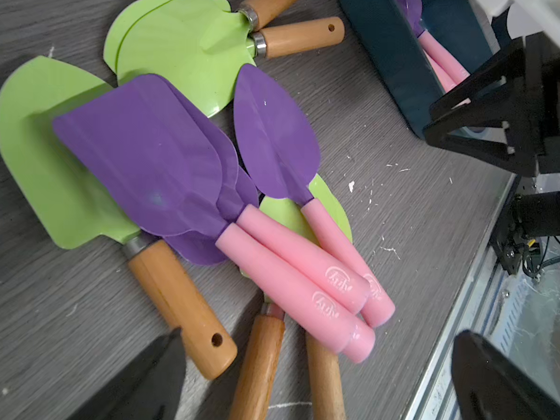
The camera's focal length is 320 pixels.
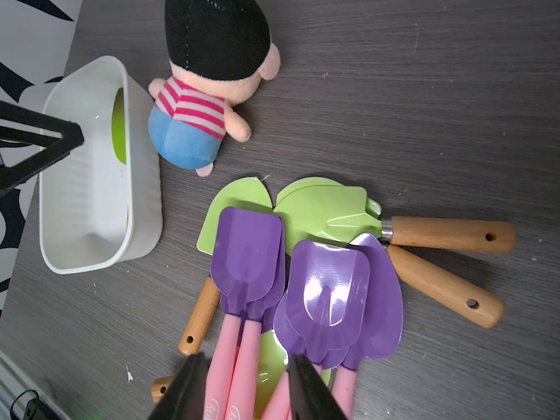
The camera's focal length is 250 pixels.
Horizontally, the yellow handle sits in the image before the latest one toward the left.
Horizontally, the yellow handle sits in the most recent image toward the right.
